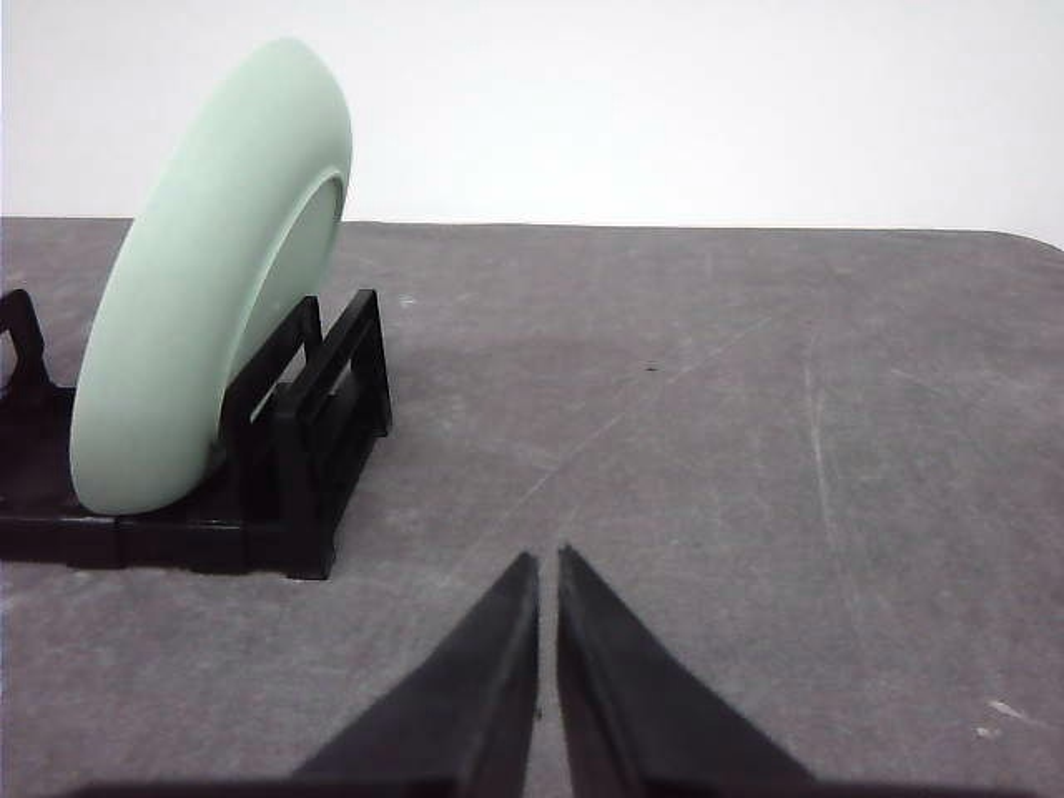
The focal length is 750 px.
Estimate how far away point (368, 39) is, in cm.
64.3
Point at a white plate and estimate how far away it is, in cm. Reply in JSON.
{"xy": [226, 245], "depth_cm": 22.9}
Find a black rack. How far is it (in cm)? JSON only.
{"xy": [296, 439], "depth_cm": 27.2}
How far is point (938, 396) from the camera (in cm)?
43.5
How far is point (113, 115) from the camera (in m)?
0.675
